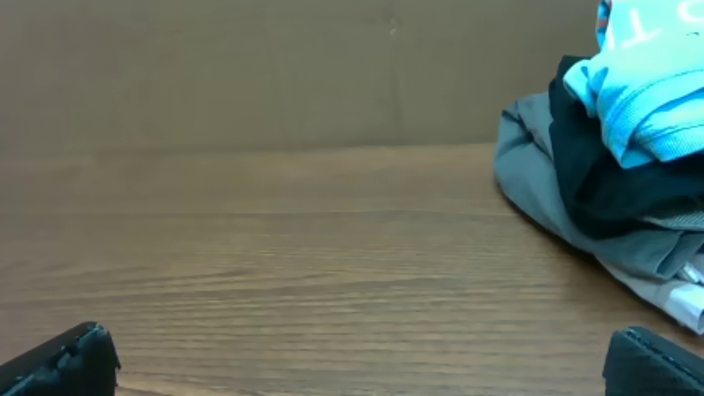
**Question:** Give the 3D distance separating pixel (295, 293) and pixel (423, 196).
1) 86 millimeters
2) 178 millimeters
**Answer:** 2

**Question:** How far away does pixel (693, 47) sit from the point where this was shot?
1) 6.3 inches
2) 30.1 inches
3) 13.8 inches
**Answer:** 3

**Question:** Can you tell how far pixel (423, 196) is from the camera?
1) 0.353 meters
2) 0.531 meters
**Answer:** 2

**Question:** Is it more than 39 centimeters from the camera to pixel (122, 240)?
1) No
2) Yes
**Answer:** 2

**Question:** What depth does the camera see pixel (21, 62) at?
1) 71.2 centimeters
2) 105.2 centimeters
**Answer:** 1

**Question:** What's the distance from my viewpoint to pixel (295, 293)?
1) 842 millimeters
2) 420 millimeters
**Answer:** 2

